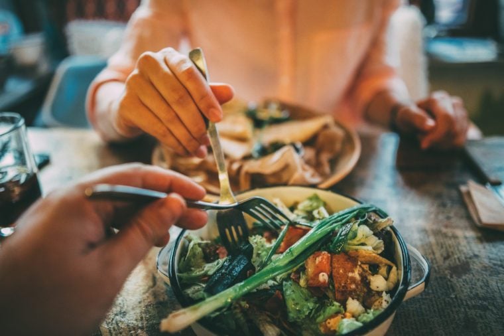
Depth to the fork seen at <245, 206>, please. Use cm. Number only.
42.9
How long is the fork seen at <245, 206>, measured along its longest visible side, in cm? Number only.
17.2
